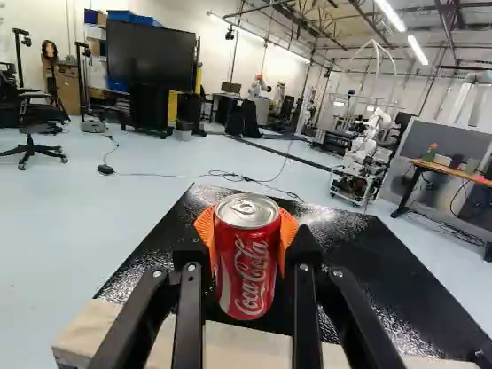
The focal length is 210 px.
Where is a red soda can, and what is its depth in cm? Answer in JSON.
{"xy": [247, 264], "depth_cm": 17.3}
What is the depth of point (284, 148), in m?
5.417
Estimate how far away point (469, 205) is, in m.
2.514
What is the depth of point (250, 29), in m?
6.764
